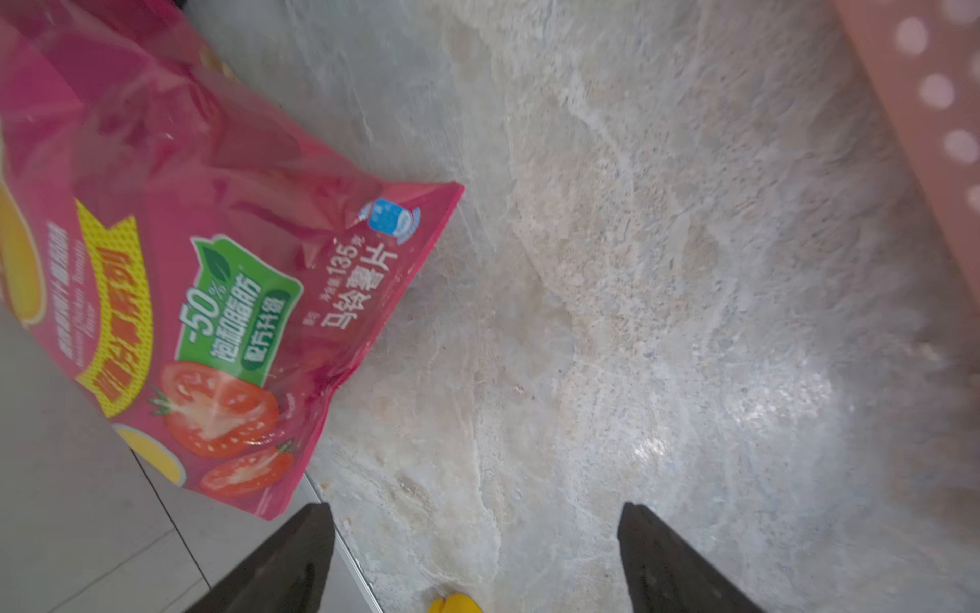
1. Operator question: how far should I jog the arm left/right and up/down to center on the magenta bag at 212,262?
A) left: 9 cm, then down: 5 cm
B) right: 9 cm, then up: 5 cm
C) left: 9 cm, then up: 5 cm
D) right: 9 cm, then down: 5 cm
C
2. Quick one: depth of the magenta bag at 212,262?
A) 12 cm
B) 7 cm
A
